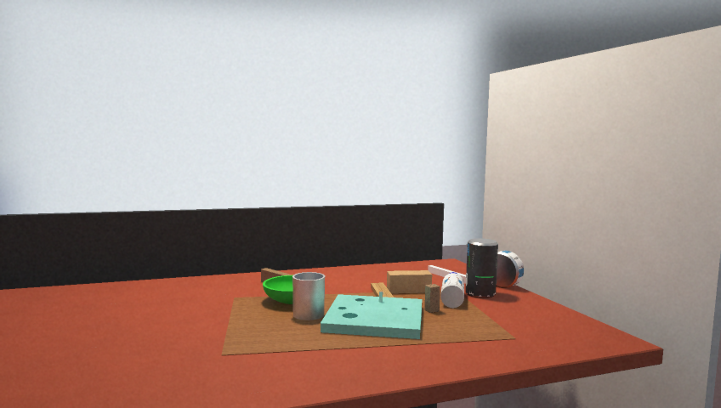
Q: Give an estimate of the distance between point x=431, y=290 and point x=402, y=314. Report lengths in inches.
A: 3.5 inches
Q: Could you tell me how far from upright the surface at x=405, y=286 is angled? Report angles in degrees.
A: 0 degrees
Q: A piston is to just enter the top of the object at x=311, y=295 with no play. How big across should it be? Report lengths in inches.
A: 2.2 inches
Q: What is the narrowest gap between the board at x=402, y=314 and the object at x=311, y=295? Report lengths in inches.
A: 0.5 inches
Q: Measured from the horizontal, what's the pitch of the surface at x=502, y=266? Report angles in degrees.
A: 90 degrees
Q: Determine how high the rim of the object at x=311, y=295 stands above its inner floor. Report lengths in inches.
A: 2.9 inches
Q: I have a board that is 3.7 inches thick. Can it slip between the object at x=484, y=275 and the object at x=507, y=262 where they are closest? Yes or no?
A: no
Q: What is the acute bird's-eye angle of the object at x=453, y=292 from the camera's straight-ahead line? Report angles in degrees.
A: 11 degrees
